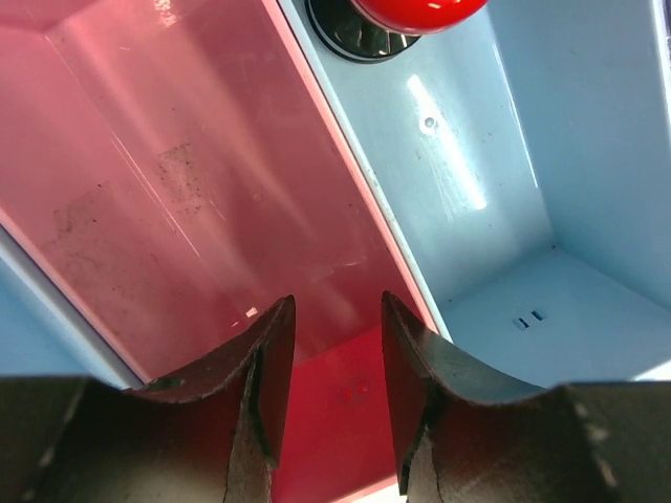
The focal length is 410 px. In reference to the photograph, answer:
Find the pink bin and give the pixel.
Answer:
(158, 189)

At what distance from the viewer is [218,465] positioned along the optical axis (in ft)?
0.205

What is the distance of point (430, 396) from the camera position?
7.0 centimetres

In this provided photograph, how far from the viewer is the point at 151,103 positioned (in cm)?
16.2

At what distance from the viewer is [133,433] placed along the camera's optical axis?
42 mm

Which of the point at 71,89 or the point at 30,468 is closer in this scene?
the point at 30,468

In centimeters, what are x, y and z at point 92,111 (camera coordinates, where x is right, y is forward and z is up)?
(-9.9, 16.1, 5.6)

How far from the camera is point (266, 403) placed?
3.70 inches

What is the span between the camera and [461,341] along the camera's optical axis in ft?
0.680

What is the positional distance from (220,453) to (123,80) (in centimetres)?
15.3

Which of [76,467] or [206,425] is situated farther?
[206,425]

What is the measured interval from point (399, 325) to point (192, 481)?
67mm

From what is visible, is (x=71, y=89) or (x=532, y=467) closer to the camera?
(x=532, y=467)

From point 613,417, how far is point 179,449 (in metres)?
0.048

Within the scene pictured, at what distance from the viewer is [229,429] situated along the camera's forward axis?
0.064 meters

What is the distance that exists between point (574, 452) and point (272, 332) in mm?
81

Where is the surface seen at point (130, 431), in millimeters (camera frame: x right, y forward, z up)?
(-21, 41, -18)

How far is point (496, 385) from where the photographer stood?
71 millimetres
